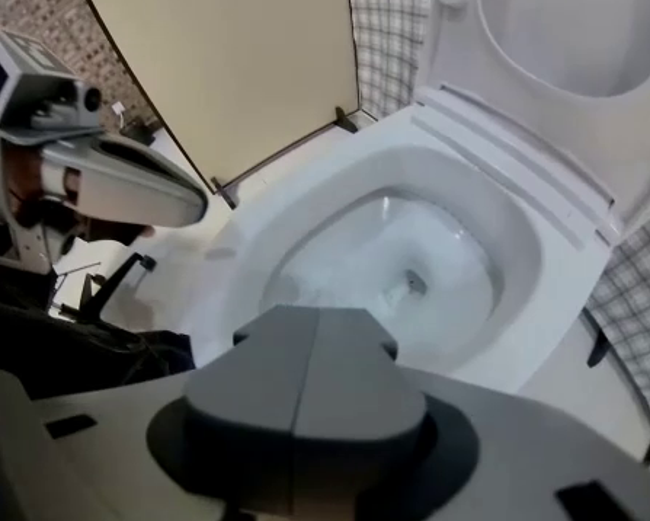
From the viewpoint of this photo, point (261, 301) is 11.1 inches away.
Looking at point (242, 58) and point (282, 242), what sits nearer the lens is point (282, 242).
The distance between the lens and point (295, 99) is 31.5 inches.
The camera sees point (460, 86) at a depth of 9.8 inches.
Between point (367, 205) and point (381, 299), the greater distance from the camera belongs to point (381, 299).
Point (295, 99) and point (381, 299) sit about 34.3 inches from each other.
